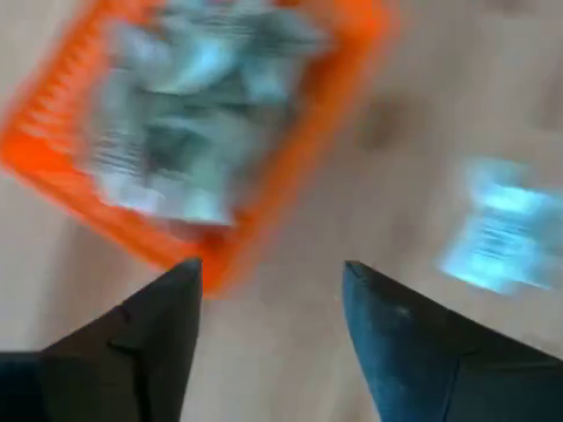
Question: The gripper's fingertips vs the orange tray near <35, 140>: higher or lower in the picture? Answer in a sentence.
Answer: The gripper's fingertips are lower in the picture.

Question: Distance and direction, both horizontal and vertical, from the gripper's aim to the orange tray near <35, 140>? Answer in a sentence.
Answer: Go 96 millimeters left and 31 millimeters up.

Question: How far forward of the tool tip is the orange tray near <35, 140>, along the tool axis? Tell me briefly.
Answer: Roughly 59 millimeters.

